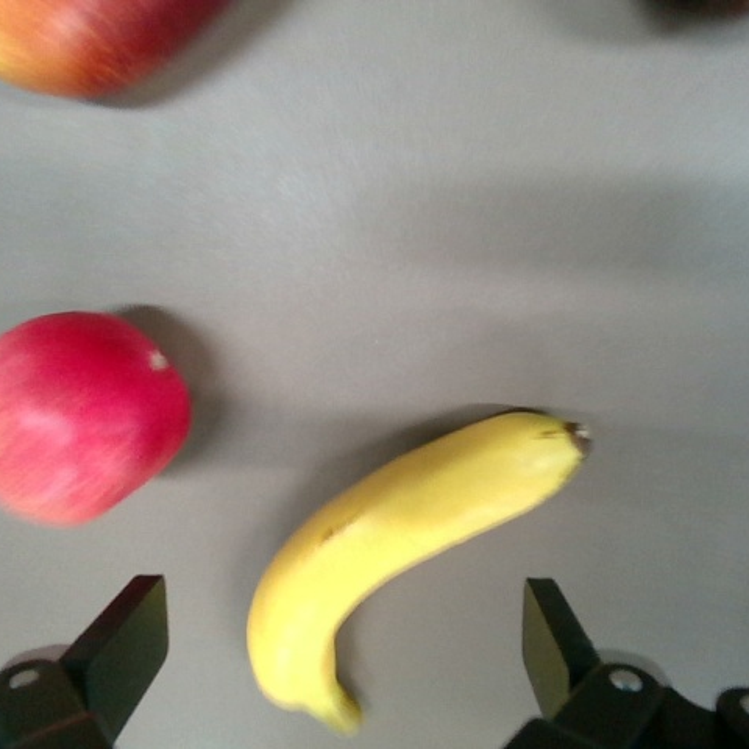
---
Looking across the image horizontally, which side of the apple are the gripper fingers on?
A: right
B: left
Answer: A
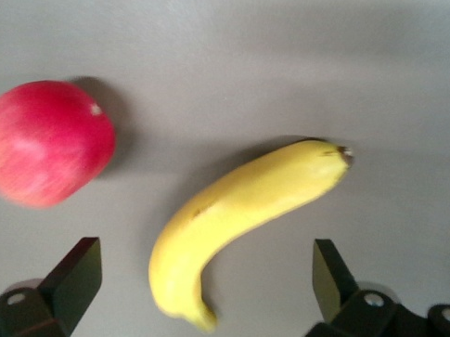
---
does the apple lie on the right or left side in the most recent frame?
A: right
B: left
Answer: B
